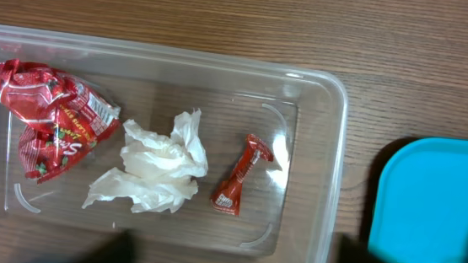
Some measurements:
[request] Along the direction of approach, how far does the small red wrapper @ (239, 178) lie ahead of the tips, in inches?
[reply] 6 in
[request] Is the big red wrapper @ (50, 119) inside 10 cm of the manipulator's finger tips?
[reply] no
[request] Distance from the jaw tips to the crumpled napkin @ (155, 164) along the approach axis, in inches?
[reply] 5 in
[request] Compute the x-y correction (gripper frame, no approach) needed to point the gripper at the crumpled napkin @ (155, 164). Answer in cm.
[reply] left: 7 cm, then down: 4 cm
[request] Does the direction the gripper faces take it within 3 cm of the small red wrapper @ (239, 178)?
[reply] no
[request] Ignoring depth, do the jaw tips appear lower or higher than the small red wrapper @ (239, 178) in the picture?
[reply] lower
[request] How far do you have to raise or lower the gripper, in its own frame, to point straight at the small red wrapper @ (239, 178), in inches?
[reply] down: 3 in
